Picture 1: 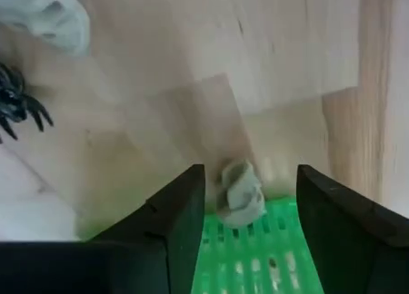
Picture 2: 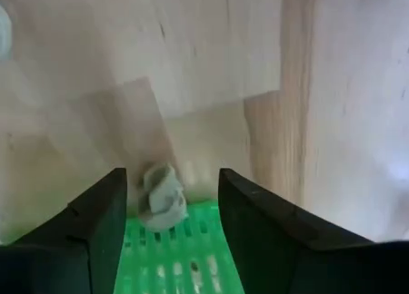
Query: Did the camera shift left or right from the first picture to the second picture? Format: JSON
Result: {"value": "right"}
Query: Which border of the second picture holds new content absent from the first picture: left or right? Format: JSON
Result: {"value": "right"}
